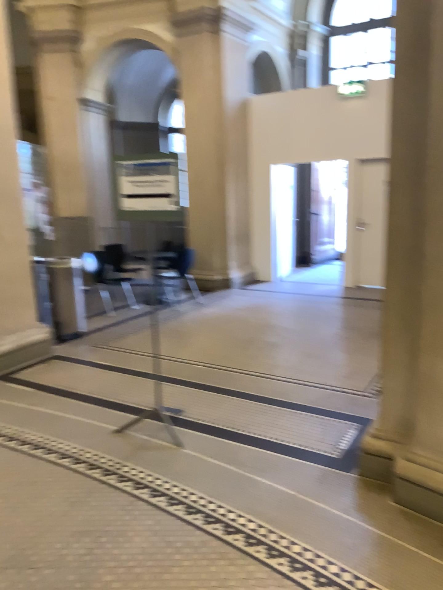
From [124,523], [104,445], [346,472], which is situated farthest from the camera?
[104,445]

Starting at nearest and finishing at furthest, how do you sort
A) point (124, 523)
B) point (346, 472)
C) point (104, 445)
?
point (124, 523)
point (346, 472)
point (104, 445)

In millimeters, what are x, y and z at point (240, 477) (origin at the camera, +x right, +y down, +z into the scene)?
(108, 1047, 2740)

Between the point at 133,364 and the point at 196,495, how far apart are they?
217 centimetres

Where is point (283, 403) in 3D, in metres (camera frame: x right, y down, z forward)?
(0.47, 0.86, 3.68)

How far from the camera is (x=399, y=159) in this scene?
241cm

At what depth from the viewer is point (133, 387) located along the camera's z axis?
13.4 ft

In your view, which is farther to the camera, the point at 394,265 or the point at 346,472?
the point at 346,472

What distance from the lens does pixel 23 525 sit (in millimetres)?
2400

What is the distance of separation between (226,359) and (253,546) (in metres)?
2.52

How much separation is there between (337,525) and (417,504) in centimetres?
42

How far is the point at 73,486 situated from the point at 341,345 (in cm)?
297

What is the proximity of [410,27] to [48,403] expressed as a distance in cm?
340

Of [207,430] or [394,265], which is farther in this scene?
[207,430]

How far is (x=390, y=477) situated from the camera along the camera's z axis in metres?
2.54

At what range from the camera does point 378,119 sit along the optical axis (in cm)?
245

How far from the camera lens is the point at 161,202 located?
10.0 feet

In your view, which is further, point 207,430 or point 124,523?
point 207,430

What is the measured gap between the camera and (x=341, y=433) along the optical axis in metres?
3.19

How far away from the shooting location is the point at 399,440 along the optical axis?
266cm

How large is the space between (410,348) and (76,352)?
3.42m

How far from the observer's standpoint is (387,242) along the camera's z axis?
250cm

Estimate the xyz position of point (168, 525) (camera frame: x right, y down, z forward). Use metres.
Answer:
(-0.25, 1.13, 2.36)
